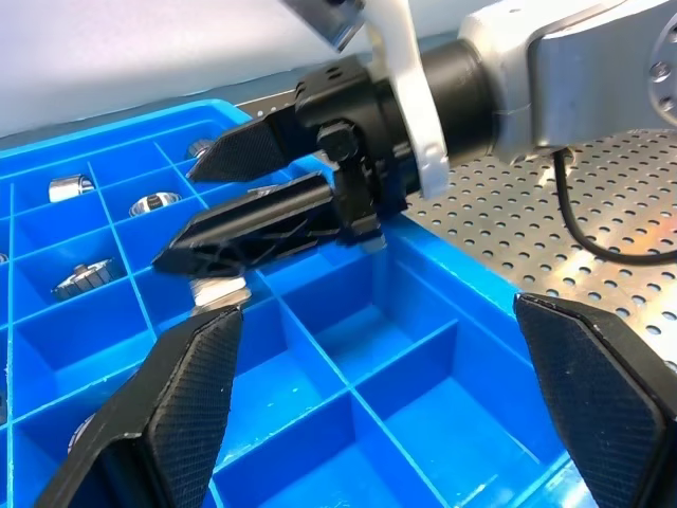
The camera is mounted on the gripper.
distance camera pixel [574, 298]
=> The depth is 0.250 metres.
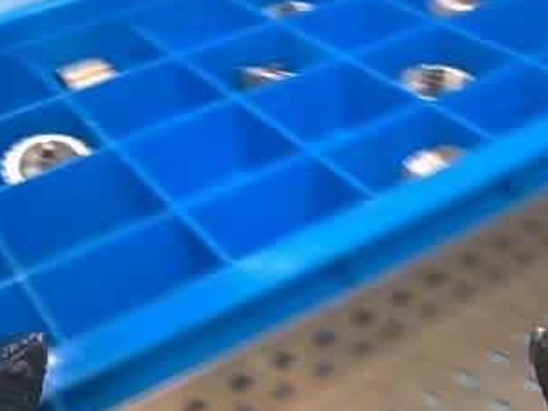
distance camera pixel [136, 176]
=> The depth is 0.278 metres.
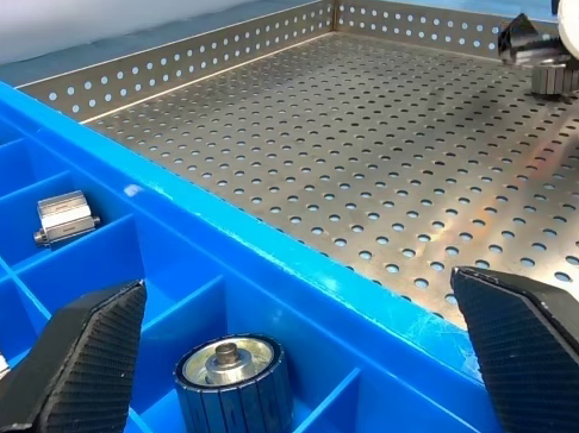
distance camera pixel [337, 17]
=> The depth is 0.624 metres.
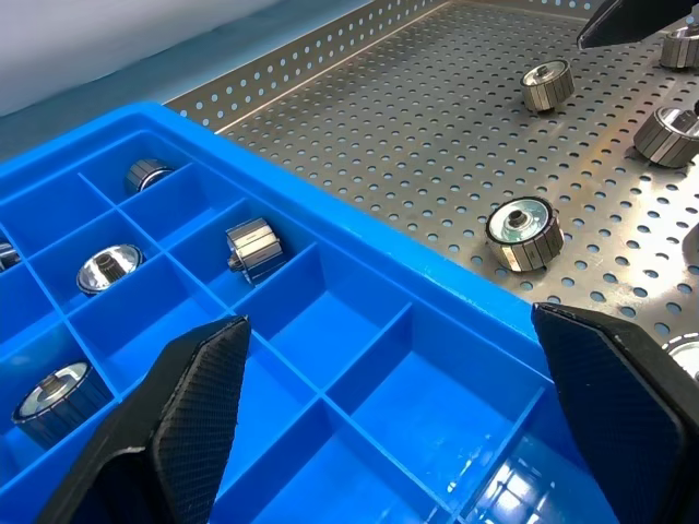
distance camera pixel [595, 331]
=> The depth is 0.078 metres.
